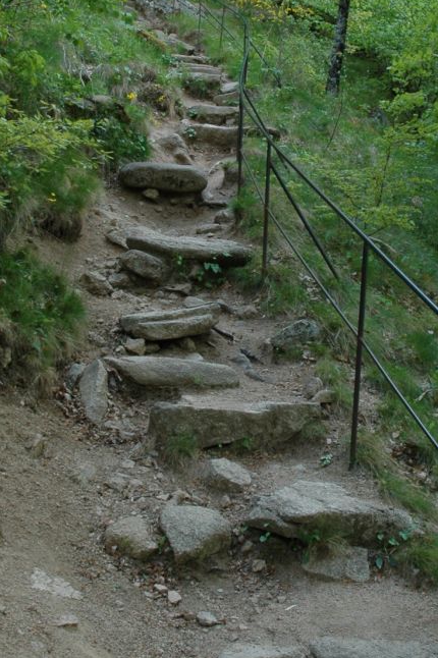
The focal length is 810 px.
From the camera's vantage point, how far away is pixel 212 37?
1357cm

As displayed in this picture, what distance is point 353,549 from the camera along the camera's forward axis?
15.1 feet

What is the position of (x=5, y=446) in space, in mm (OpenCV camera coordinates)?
(-1180, 632, 4715)

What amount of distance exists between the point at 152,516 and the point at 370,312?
126 inches

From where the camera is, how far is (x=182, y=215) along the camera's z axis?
8.38 metres

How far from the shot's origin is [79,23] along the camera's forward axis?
271 inches

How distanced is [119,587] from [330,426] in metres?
1.91

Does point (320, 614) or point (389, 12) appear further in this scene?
point (389, 12)

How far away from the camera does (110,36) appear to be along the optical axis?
9487mm

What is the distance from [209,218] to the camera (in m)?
8.33

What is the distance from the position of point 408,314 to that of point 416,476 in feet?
8.13

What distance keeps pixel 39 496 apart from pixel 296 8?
11.1 meters

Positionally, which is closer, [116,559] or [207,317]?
[116,559]

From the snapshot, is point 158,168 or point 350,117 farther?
point 350,117

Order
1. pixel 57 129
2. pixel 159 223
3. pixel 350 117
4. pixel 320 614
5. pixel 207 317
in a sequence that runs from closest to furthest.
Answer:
pixel 320 614 < pixel 57 129 < pixel 207 317 < pixel 159 223 < pixel 350 117

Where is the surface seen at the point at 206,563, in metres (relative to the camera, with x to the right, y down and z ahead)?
(-0.06, 1.21, 4.46)

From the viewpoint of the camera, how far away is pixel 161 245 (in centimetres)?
716

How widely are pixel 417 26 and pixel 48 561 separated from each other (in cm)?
966

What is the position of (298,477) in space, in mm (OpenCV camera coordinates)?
(499, 892, 5130)

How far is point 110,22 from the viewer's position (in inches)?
423

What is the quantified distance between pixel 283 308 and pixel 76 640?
3.66 meters

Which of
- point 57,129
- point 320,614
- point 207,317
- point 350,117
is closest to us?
point 320,614

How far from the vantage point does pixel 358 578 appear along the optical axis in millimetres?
4480
